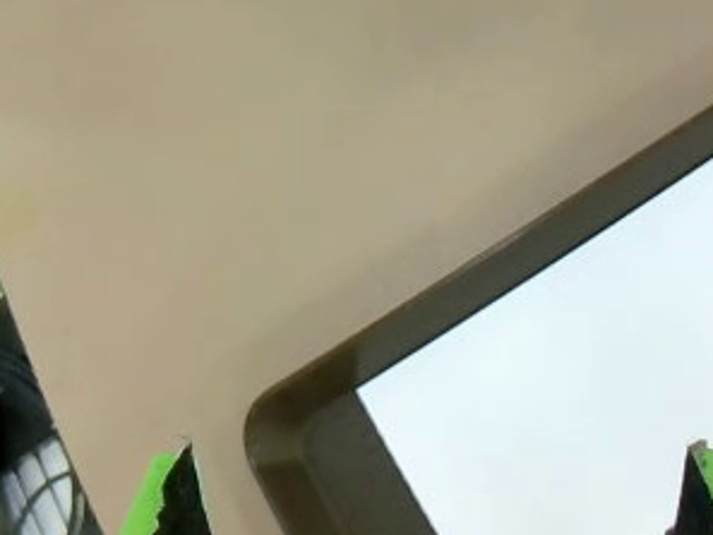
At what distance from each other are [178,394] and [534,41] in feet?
0.96

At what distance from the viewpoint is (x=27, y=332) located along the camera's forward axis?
554mm

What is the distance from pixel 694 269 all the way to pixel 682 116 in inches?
3.36

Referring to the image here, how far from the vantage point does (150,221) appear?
534 mm

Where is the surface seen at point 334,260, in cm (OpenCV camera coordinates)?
(-1.2, -0.4, 49.0)

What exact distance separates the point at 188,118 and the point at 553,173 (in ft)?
0.76

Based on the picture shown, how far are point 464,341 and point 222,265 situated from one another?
0.15 meters

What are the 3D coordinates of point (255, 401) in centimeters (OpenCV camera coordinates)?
(-5.5, 7.2, 46.2)

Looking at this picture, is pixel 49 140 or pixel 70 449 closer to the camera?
pixel 70 449

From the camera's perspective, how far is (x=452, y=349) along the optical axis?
0.45 metres

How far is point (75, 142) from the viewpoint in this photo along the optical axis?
56.5 cm

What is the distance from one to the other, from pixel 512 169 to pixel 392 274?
0.287 ft

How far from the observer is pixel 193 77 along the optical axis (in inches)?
21.29

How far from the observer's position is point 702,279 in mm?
415

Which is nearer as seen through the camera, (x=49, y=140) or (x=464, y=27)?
(x=464, y=27)

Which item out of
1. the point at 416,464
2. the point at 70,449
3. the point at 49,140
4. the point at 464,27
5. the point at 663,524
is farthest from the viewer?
the point at 49,140

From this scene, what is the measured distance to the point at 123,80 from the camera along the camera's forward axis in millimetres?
559

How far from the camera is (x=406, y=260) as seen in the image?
476 millimetres

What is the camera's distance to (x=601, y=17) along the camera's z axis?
460 millimetres

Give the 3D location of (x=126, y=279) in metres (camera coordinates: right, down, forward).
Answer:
(-0.145, 0.009, 0.534)

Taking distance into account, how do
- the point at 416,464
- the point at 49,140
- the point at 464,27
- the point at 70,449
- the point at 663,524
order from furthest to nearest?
the point at 49,140
the point at 70,449
the point at 464,27
the point at 416,464
the point at 663,524

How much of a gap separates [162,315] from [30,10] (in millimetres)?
265
